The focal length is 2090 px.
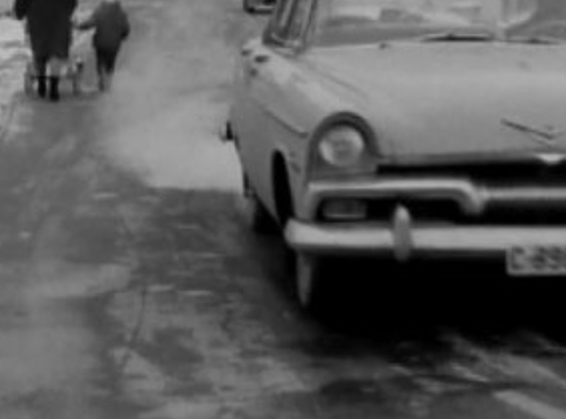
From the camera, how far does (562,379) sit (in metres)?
8.33

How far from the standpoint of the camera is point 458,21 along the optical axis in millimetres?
10339

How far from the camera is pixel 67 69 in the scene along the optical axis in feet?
75.1

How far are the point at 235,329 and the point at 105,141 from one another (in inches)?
349

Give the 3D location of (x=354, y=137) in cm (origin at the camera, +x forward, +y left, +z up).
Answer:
(876, -30, 30)

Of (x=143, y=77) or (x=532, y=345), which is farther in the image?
(x=143, y=77)

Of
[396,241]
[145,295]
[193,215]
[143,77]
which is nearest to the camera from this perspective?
[396,241]

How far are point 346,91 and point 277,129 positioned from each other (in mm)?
735

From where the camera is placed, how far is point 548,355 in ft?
28.9

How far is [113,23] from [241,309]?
14004 mm

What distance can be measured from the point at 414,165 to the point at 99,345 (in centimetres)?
157

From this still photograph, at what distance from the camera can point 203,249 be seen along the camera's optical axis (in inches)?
461

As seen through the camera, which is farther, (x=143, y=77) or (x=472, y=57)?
(x=143, y=77)

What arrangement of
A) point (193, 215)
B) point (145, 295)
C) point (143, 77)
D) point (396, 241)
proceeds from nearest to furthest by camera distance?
point (396, 241)
point (145, 295)
point (193, 215)
point (143, 77)

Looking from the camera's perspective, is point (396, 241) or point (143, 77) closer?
point (396, 241)

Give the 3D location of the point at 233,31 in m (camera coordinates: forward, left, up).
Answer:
(38.13, 0.89, 3.26)

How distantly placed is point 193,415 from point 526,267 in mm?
1733

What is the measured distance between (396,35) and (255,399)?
294 cm

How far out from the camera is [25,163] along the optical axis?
1628 cm

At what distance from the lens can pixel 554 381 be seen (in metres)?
8.29

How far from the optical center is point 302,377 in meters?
8.32

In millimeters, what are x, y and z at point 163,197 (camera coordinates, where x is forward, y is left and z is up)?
(14058, 803, 81)

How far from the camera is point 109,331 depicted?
9302 mm
